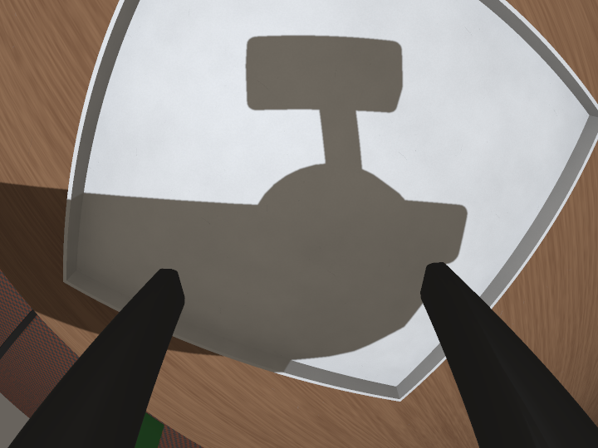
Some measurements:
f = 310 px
Tell which is farther away: the spot at <174, 89> or the spot at <426, 217>. Answer in a sentence.
It's the spot at <426, 217>.
Estimate the camera's range to the tray at <321, 172>. [cm] Round it. Tell me briefly.
16 cm from the camera.
the depth at the spot at <327, 234> (cm)? Round it. Answer in a sentence.
I'd say 18 cm.
Let me know the depth of the spot at <197, 21>. [cm] Round it. Answer in a sentence.
I'd say 13 cm.
